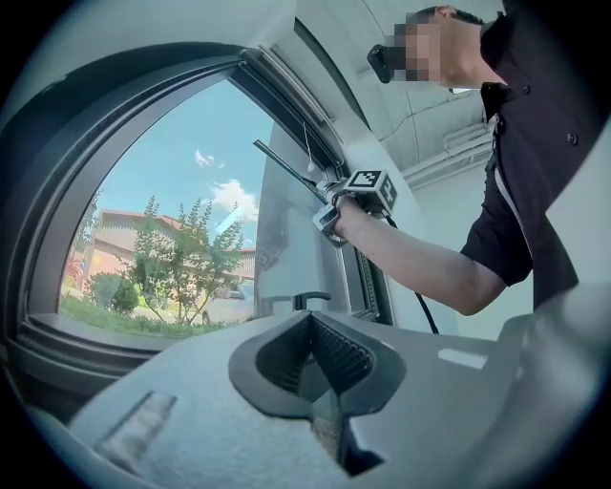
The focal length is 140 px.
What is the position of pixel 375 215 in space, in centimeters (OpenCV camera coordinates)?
(13.9, -5.3, 27.8)

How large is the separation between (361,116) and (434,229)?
5.617 feet

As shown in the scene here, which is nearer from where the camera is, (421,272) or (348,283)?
(421,272)

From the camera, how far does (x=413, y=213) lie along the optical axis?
0.51m

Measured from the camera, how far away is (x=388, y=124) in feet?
4.36

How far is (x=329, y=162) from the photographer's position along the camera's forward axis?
28.84 inches

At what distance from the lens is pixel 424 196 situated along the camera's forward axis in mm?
1788

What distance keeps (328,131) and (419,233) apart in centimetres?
100.1

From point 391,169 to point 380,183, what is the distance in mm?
553

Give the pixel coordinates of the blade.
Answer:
[289,170]

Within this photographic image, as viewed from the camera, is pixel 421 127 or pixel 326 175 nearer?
pixel 326 175

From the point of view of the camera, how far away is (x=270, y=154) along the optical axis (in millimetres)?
318

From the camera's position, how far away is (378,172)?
234 mm

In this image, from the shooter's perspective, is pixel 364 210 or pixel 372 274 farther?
pixel 372 274

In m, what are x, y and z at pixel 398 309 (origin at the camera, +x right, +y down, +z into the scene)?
(0.330, 0.253, 0.446)

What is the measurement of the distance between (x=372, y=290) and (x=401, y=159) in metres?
2.27

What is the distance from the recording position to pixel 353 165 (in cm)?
76.8

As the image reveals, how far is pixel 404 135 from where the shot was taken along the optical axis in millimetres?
1437
